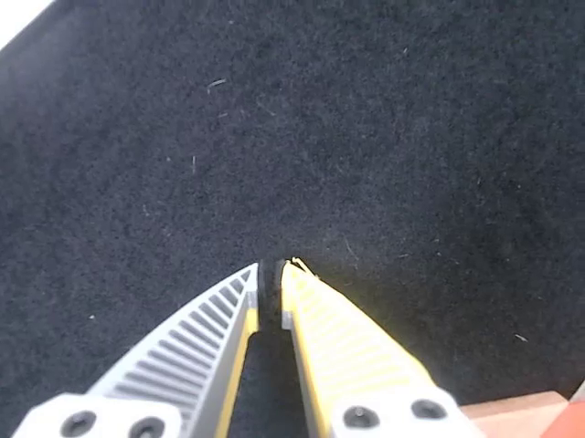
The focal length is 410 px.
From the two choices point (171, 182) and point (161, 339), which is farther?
point (171, 182)

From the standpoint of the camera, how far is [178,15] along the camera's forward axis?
0.127 meters

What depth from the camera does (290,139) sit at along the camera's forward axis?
0.434 feet

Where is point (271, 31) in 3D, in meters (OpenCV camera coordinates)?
(-0.004, -0.057, 0.130)

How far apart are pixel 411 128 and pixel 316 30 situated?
43 mm

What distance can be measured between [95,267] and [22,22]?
7.7 centimetres

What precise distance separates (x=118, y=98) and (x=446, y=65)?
10.4cm

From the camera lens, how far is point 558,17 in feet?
0.444

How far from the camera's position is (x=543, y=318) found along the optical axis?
0.143m

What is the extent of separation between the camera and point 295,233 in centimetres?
13.4

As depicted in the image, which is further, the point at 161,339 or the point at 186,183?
the point at 186,183

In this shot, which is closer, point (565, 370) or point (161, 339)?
point (161, 339)

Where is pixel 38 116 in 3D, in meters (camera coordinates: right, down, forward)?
(-0.074, -0.030, 0.127)

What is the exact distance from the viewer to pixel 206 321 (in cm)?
10.2

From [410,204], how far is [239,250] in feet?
0.190

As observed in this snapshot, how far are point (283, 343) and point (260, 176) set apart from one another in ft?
0.178

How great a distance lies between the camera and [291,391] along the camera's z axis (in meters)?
0.138

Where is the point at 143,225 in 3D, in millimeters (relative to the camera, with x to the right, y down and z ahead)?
(-44, 4, 131)

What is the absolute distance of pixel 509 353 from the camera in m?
0.143

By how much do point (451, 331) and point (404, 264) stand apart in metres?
0.028

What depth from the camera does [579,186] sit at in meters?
0.140
